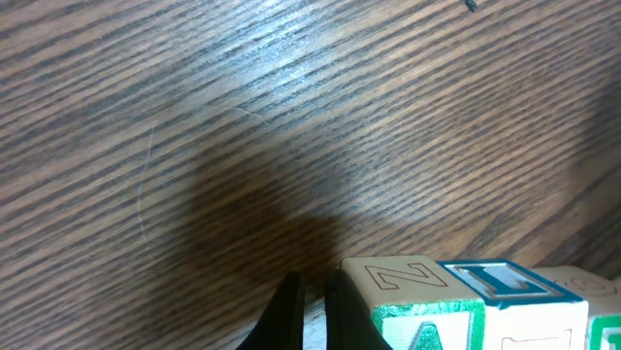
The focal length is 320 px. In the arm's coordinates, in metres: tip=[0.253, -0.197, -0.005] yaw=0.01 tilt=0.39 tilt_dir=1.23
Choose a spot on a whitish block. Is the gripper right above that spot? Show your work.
Whitish block: pixel (585, 283)
Spot straight below the gripper: (306, 279)
Offset right in the picture ≈ 0.088 m
Offset up in the picture ≈ 0.000 m
Picture right, in the arm's axes = (cos(yaw), sin(yaw)) = (cos(0.01), sin(0.01)) = (1.000, 0.010)
Picture up, in the arm's axes = (-sin(yaw), cos(yaw)) = (-0.010, 1.000)
Move = offset right × picture right + offset up × picture up = 0.088 × (1.000, 0.010) + 0.000 × (-0.010, 1.000) = (0.088, 0.001) m
New position = tip + move = (0.253, -0.197) + (0.088, 0.001) = (0.341, -0.196) m
Distance to move = √(0.088² + 0.001²) = 0.088 m
Lined up (within 0.02 m)? 0.088 ≥ 0.02, so no
